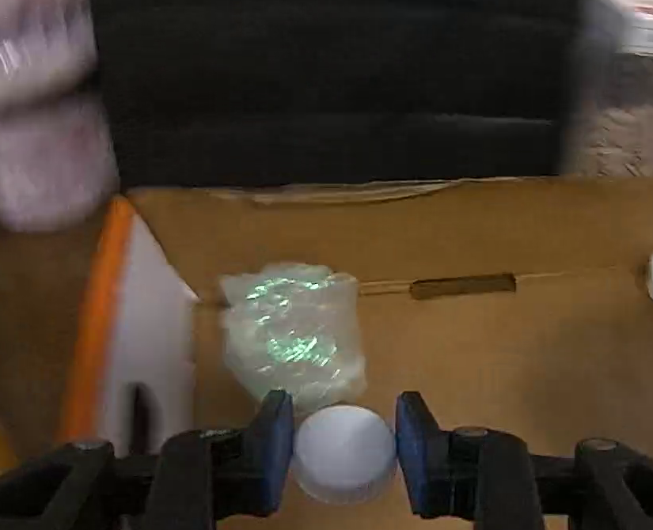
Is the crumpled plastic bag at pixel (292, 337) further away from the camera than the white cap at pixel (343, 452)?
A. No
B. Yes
B. Yes
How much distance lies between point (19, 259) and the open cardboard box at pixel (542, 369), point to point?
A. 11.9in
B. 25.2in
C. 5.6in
A. 11.9in
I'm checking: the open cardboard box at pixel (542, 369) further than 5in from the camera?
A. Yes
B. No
A. Yes
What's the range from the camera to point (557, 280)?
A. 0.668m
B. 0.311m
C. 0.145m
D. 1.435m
B. 0.311m
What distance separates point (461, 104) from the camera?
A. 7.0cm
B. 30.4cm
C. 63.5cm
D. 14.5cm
B. 30.4cm
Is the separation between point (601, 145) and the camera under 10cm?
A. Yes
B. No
B. No
